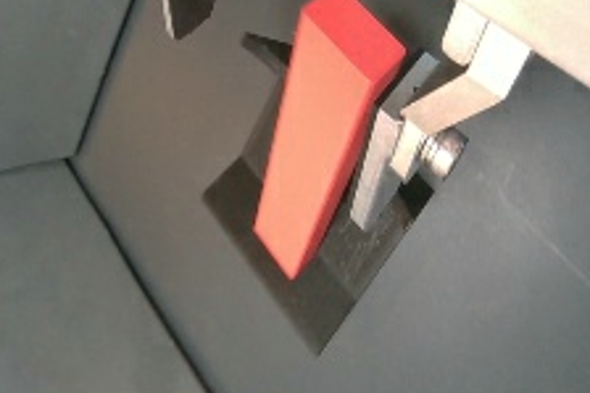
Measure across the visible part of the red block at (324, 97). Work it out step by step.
True size ≈ 14.9 cm
Endpoints: (261, 239), (363, 10)
Apparent size = √((363 − 261)² + (239 − 10)²) = 251 px
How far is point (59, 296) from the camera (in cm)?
39.0
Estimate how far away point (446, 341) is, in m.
0.26
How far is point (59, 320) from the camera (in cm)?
38.2
